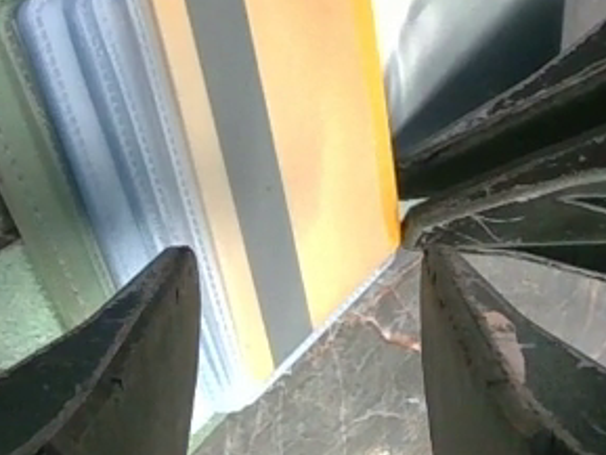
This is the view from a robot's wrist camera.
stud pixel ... not in view
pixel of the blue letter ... not in view
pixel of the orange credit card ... 296,70
